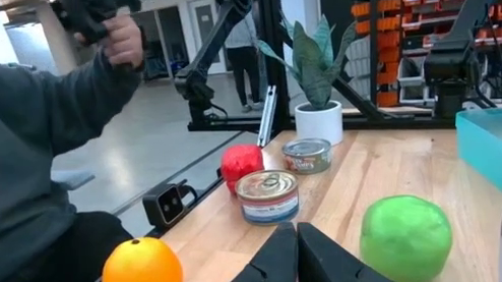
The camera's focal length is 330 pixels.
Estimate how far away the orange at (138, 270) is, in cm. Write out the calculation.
True size: about 6.9 cm
Edges: (103, 270), (182, 270)
Size in pixels = 182 - 103 = 79 px
Distance from the camera = focal length * true size / size in pixels = 330 * 6.9 / 79 = 28.8 cm
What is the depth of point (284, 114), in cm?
78.0
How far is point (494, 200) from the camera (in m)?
0.41
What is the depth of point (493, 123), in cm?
52.9
